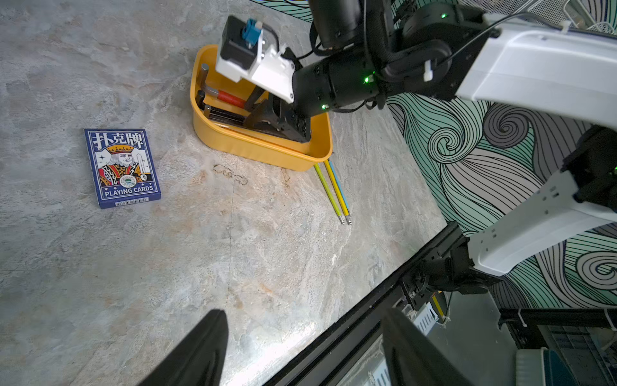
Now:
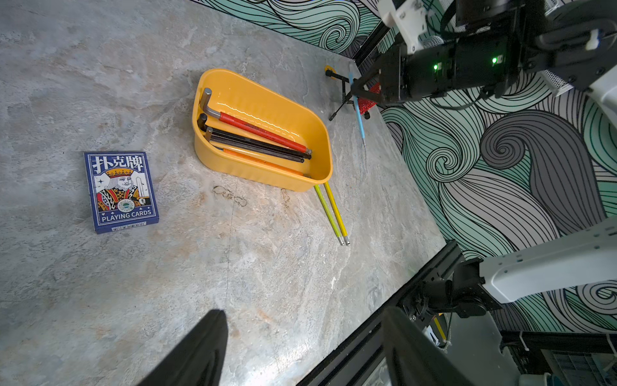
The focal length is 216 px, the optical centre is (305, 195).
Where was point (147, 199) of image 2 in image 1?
[149, 175]
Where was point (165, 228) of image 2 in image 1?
[167, 205]
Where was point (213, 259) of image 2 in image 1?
[215, 235]
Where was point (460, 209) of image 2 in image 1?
[461, 190]
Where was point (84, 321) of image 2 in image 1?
[93, 291]
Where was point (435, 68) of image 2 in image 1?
moved
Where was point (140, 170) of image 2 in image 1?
[140, 147]
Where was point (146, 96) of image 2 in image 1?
[143, 75]
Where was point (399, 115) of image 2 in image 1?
[401, 96]
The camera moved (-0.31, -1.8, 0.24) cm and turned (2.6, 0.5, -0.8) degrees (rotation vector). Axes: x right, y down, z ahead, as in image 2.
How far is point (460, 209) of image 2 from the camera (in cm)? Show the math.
In image 1: (461, 190)
Lens distortion: small
Corrected for the turn = (461, 190) rotated by (-2.6, -0.5, 0.8) degrees = (458, 202)
Disparity in y = 202 - 209 = -7 px, too small to triangulate
Estimated depth ≈ 69.1 cm
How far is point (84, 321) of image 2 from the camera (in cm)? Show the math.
In image 1: (93, 291)
Lens distortion: small, but non-square pixels can throw off triangulation
Estimated depth ≈ 21.5 cm
